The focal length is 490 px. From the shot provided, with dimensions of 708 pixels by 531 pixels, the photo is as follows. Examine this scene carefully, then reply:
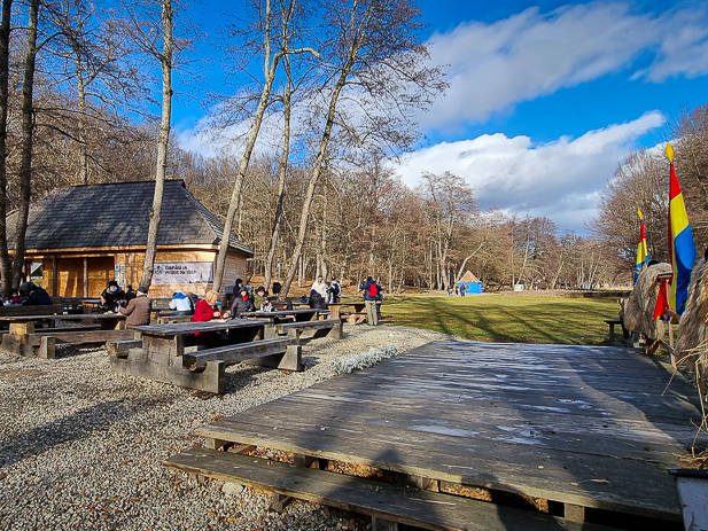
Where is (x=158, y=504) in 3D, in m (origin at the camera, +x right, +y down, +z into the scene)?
(-1.29, 1.57, 3.02)

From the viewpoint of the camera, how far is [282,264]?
44740 millimetres

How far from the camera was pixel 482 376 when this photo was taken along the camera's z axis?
6.28m

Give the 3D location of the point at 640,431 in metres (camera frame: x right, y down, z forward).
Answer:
(2.02, 1.20, 3.93)

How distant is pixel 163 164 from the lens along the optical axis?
1373 cm

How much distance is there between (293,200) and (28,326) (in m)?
31.0

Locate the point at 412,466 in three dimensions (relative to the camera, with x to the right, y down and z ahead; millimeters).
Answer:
(319, 1186, 2970)

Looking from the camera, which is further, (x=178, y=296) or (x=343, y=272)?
(x=343, y=272)

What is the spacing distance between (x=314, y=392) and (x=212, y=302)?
5.33 metres

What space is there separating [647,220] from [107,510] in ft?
127

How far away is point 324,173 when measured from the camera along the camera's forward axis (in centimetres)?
2255

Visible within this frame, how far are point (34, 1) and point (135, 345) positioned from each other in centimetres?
1006

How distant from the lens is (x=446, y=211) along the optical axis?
55.2 m

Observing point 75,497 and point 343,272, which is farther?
point 343,272

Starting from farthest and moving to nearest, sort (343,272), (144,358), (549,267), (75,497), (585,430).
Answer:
(549,267)
(343,272)
(144,358)
(585,430)
(75,497)

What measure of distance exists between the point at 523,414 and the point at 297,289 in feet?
116

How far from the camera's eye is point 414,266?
59.7 m

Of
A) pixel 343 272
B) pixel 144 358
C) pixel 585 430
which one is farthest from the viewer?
pixel 343 272

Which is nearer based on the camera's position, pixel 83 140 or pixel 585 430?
pixel 585 430

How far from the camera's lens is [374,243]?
3852 cm

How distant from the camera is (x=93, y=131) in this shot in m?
13.2

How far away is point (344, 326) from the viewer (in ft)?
52.8

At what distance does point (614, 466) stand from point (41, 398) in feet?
18.1
